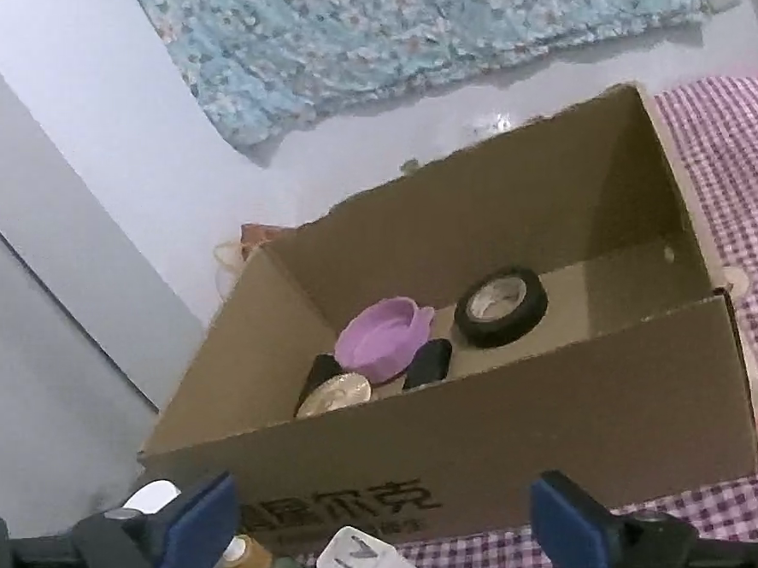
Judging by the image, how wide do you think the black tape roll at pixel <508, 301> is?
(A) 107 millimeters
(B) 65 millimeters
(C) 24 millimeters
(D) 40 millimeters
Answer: B
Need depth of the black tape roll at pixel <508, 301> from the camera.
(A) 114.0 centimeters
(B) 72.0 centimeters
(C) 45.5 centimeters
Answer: C
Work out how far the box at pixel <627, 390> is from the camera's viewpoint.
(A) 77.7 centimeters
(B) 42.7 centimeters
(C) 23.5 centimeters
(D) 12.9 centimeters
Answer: C
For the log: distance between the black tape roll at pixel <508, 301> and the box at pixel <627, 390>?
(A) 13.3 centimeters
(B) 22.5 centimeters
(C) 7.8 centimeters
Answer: B
